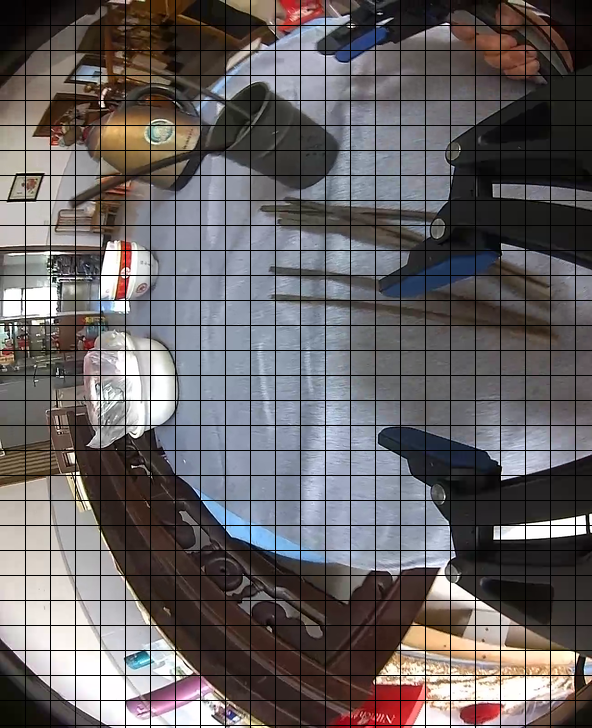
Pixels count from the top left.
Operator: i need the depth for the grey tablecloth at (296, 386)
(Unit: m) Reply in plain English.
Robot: Maybe 0.266 m.
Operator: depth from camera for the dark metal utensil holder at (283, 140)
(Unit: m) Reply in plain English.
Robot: That's 0.168 m.
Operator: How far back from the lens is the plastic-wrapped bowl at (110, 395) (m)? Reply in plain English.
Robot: The plastic-wrapped bowl at (110, 395) sits about 0.331 m away.
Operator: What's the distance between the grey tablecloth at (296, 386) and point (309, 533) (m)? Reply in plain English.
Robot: That's roughly 0.169 m.
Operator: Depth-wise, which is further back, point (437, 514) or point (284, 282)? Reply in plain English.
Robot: Point (284, 282).
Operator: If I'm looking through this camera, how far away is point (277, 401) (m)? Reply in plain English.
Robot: Point (277, 401) sits about 0.284 m away.
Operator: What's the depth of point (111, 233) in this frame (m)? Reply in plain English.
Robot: It's roughly 3.025 m from the lens.
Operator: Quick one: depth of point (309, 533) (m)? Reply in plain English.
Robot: The depth is 0.273 m.
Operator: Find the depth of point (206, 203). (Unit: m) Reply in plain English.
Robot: Roughly 0.346 m from the viewpoint.
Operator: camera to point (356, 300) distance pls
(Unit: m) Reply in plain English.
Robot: Its depth is about 0.219 m.
